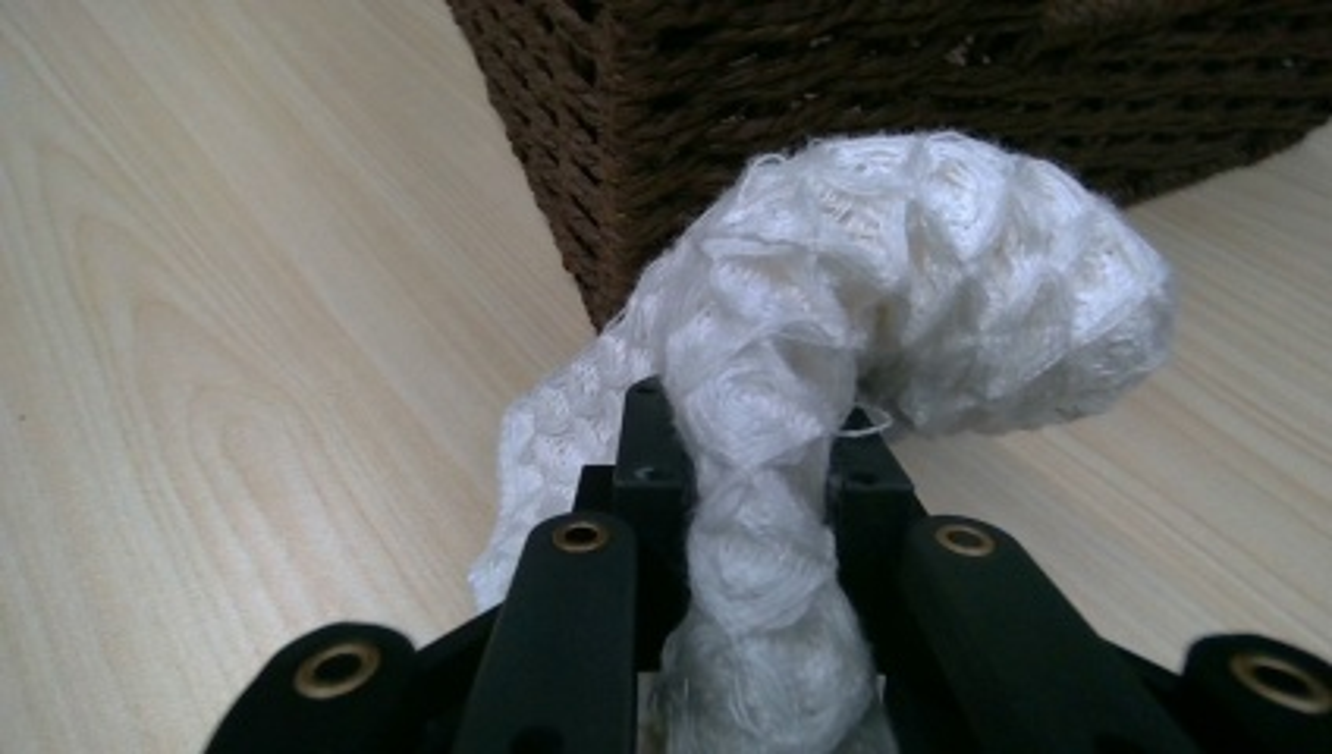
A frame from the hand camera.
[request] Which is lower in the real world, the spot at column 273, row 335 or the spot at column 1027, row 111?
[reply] The spot at column 273, row 335
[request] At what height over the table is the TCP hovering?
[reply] 1.9 inches
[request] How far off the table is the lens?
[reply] 5.8 inches
